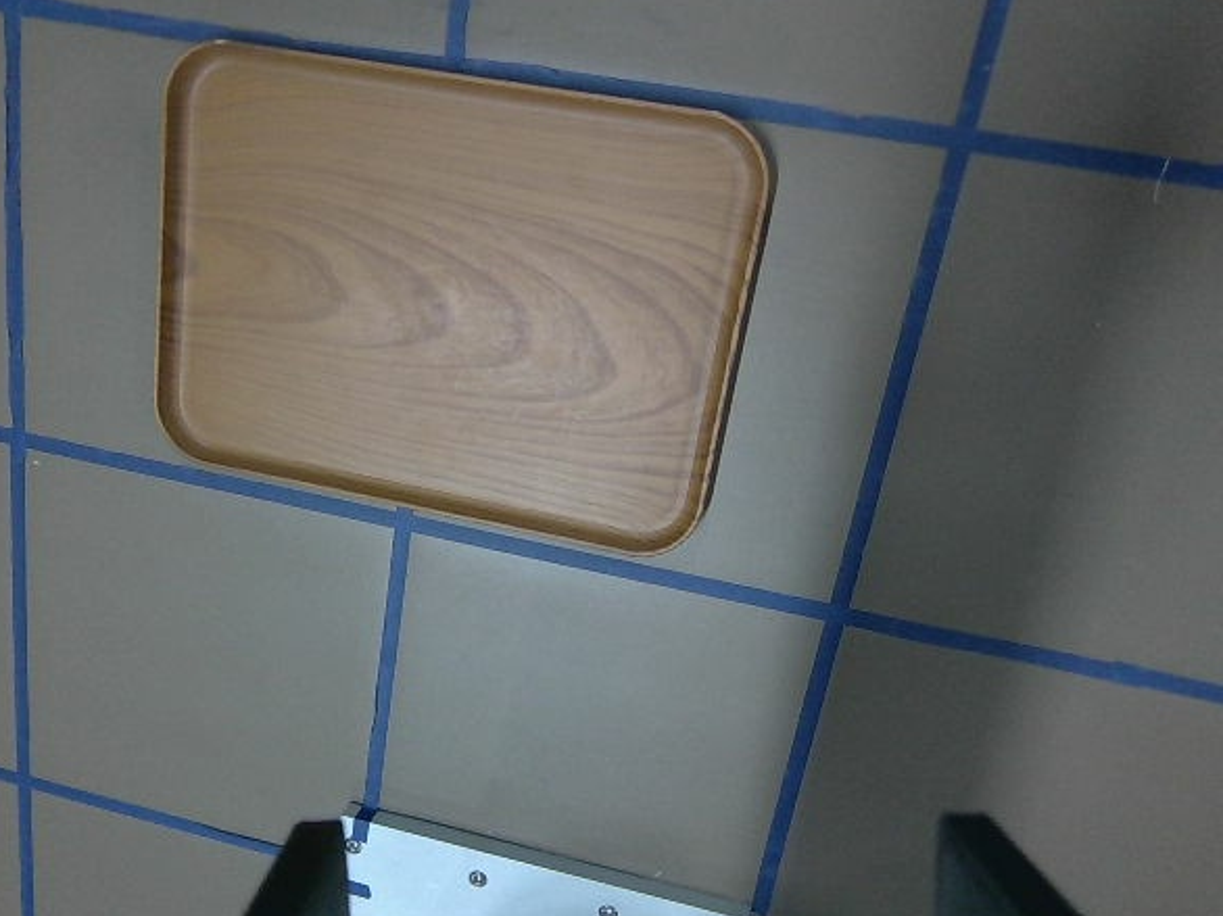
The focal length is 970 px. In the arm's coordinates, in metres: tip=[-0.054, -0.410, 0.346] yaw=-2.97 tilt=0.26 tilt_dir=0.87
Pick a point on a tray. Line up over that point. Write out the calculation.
Tray: at (456, 293)
Spot straight below the gripper: (719, 429)
Offset right in the image ~ -0.136 m
Offset up in the image ~ 0.066 m
Image right, in the arm's axes = (cos(yaw), sin(yaw)) = (cos(-2.97), sin(-2.97)) = (-0.985, -0.171)
Image up, in the arm's axes = (-sin(yaw), cos(yaw)) = (0.171, -0.985)
Move = offset right * image right + offset up * image up = -0.136 * (-0.985, -0.171) + 0.066 * (0.171, -0.985) = (0.145, -0.042) m
Goal = tip + move = (-0.054, -0.410) + (0.145, -0.042) = (0.091, -0.452) m
Distance to move = sqrt(0.145**2 + (-0.042)**2) = 0.151 m
Lined up already (within 0.02 m)? 0.151 >= 0.02, so no
